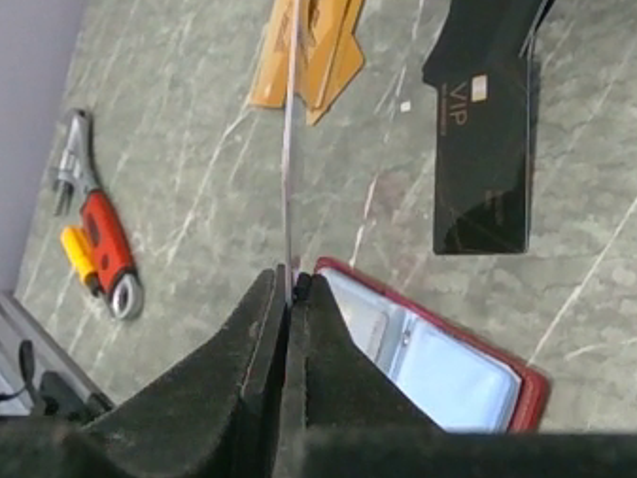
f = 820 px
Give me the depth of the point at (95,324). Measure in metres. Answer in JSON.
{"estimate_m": 0.679}
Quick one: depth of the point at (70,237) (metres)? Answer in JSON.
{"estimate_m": 0.705}
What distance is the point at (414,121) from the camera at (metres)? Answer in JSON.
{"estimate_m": 0.408}
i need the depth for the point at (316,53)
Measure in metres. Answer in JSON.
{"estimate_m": 0.476}
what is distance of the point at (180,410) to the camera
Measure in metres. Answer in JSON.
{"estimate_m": 0.083}
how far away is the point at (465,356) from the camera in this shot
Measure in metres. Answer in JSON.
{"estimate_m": 0.353}
